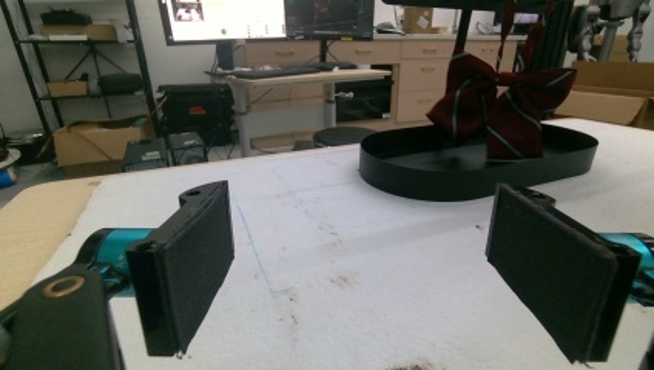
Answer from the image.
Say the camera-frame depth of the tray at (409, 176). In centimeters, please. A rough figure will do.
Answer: That's 31 centimeters.
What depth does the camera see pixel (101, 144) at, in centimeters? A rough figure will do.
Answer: Close to 218 centimeters.
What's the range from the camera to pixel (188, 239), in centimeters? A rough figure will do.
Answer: About 7 centimeters.
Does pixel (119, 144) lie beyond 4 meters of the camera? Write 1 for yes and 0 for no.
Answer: 0
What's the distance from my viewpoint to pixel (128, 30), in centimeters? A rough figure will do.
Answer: Roughly 250 centimeters.
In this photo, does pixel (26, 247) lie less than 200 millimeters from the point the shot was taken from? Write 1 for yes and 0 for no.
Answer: 0
